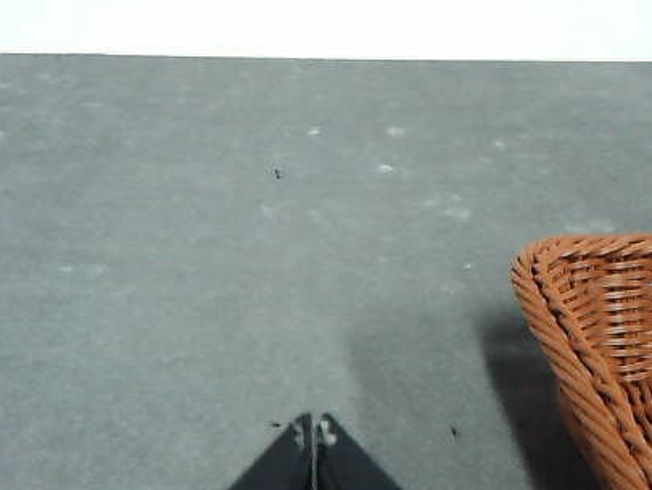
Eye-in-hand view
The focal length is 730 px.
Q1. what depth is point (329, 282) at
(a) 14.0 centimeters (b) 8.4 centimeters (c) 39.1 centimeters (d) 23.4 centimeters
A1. c

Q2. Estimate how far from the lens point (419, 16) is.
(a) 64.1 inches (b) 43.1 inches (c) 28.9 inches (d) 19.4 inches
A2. c

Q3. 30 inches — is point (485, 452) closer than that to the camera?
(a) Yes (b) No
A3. a

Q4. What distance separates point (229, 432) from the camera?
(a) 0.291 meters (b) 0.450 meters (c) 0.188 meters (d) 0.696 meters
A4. a

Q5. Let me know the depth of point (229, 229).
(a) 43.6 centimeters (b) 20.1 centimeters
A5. a

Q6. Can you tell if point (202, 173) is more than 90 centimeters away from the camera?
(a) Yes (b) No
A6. b

